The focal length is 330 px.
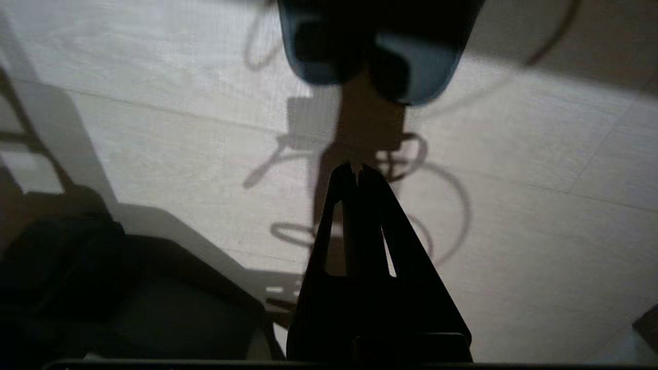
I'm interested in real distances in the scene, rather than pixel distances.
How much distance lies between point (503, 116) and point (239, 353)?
42.5cm

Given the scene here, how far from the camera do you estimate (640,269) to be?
0.45 meters

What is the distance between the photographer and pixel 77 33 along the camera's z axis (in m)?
0.32

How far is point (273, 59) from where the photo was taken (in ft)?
1.06

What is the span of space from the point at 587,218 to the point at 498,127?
0.611ft

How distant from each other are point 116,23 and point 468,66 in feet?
1.10

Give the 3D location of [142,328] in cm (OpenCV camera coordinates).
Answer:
(-21.8, 16.5, 38.0)

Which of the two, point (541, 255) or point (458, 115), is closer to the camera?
point (458, 115)

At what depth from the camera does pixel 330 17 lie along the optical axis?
0.29 meters

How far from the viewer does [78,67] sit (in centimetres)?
33.3

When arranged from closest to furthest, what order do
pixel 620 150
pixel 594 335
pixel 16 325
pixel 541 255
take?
pixel 16 325
pixel 620 150
pixel 541 255
pixel 594 335

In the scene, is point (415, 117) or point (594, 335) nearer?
point (415, 117)

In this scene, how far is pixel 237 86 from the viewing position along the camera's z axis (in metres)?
0.34

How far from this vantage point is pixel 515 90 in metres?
0.33

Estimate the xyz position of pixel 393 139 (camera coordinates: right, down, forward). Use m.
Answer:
(0.068, -0.051, 0.363)

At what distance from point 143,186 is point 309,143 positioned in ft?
0.72

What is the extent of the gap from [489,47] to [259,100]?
0.753 feet

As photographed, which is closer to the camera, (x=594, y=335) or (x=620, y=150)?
(x=620, y=150)

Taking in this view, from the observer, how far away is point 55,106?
357mm

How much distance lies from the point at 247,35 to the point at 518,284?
48.5 centimetres

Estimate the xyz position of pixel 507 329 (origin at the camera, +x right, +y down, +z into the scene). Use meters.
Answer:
(0.289, 0.235, 0.540)

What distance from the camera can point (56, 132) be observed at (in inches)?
14.79

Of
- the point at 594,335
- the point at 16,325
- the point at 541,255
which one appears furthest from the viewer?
the point at 594,335
